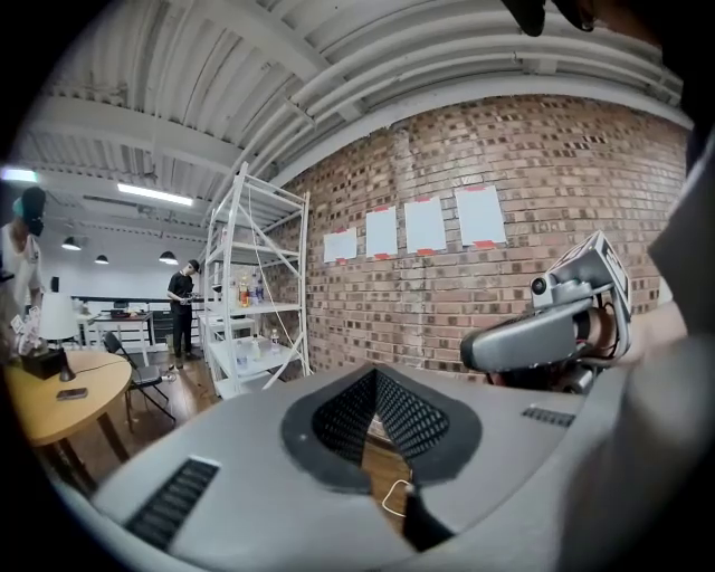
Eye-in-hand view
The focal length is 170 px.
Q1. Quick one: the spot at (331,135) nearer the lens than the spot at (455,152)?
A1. no

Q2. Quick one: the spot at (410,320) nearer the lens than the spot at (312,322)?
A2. yes

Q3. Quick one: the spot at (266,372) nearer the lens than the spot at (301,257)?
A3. no

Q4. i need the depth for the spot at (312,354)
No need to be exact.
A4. 1.3 metres

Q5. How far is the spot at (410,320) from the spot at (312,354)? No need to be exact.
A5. 0.9 metres

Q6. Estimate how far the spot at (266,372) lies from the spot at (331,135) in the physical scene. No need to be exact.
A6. 2.6 metres

